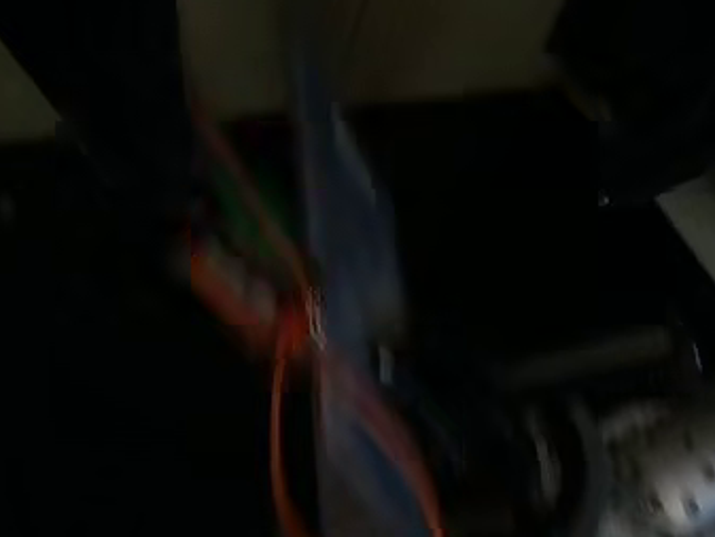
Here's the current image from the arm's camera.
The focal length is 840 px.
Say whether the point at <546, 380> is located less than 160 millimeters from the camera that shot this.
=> no
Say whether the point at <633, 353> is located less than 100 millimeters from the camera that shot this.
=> no
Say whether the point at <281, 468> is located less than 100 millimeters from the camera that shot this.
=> no
